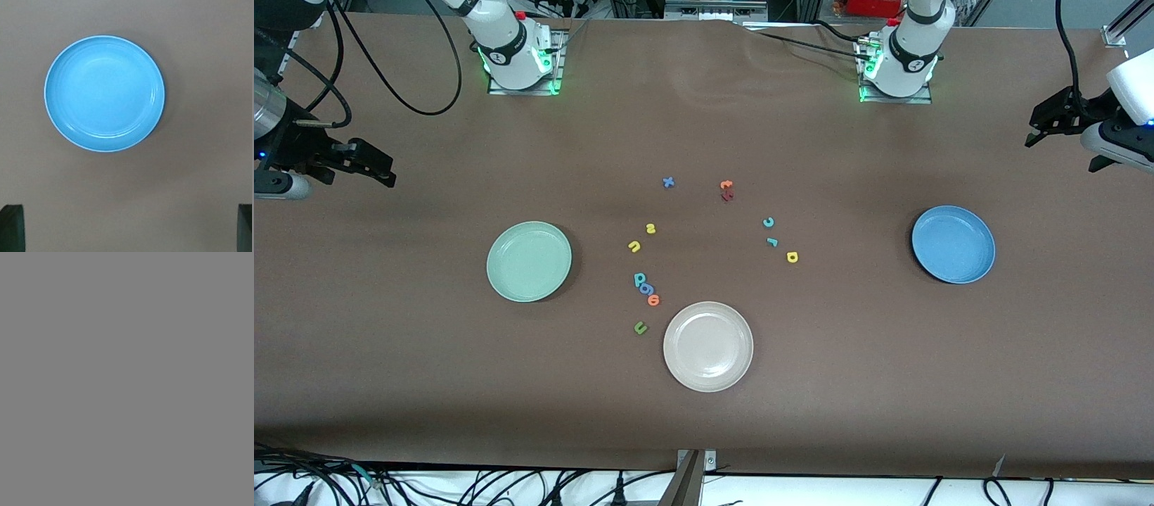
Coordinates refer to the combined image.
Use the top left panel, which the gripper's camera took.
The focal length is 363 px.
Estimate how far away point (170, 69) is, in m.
0.615
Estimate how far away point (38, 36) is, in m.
0.598
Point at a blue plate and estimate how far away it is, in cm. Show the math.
Position in the image: (104, 93)
Endpoints: (44, 94), (165, 94)
Size in pixels = 165 - 44 = 121 px
True size ≈ 20.0 cm
Depth = focal length × true size / size in pixels = 363 × 20.0 / 121 = 60.0 cm
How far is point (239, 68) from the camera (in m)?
0.619
